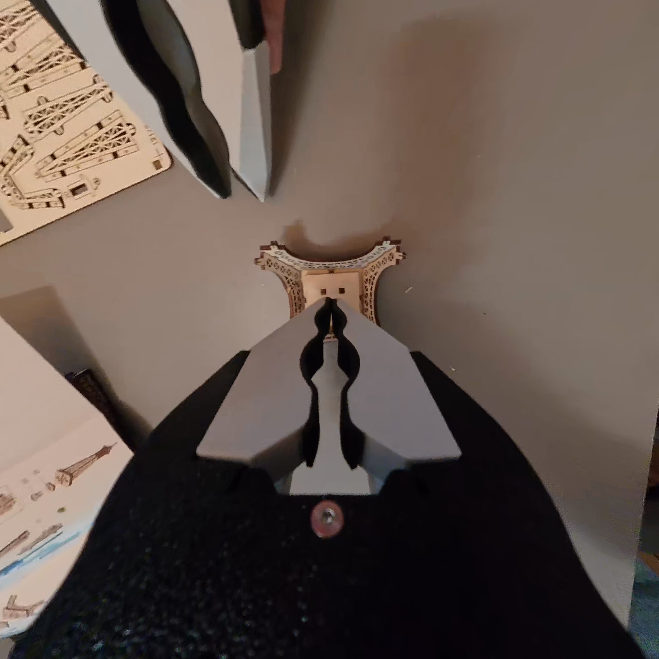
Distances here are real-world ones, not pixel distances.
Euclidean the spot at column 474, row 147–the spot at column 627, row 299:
0.135 meters
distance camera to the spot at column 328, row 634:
0.038 meters
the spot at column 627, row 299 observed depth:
0.171 meters
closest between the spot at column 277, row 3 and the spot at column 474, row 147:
the spot at column 277, row 3
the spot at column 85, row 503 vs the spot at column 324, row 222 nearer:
the spot at column 324, row 222
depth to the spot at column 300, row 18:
0.133 meters
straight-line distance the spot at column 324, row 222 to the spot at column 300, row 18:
0.092 meters
